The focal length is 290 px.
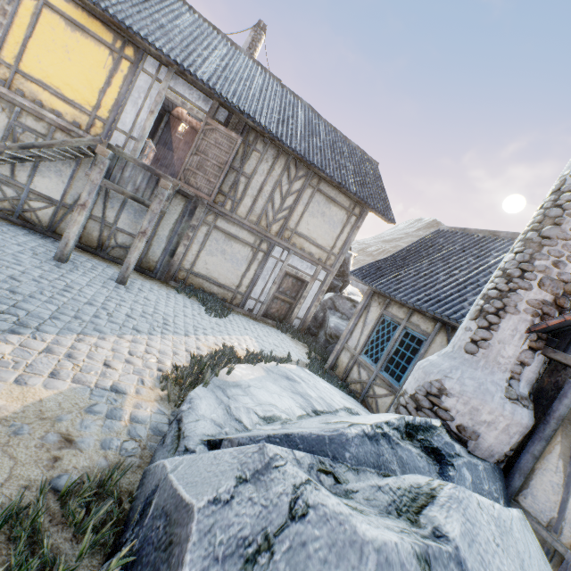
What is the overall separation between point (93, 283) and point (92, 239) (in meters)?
2.65

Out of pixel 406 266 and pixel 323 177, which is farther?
pixel 323 177

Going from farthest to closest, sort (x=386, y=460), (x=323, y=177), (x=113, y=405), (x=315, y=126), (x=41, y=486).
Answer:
(x=315, y=126)
(x=323, y=177)
(x=113, y=405)
(x=386, y=460)
(x=41, y=486)

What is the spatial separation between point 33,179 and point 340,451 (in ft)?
32.7

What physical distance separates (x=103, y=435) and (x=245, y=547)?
241 centimetres

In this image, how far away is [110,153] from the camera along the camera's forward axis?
6.41 metres

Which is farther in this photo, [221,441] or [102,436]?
[102,436]

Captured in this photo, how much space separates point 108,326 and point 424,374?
219 inches

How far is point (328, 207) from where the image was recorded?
10891mm

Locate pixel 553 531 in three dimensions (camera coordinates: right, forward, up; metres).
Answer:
(3.21, 3.42, -2.94)

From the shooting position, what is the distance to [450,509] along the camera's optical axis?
6.70 ft

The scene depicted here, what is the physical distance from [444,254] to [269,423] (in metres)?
7.23

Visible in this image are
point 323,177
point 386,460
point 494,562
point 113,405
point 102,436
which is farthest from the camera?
point 323,177

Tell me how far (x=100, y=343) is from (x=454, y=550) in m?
4.98

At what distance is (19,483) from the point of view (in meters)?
2.29

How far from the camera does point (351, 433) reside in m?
2.64

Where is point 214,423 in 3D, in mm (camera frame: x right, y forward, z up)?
(-830, 3342, -1613)

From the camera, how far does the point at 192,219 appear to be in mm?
9375

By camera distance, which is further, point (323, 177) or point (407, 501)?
point (323, 177)

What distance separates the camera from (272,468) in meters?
1.90

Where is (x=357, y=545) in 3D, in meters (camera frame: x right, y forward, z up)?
(0.35, 1.40, -1.28)

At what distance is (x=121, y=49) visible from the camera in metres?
7.64

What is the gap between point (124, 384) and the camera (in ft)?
13.0
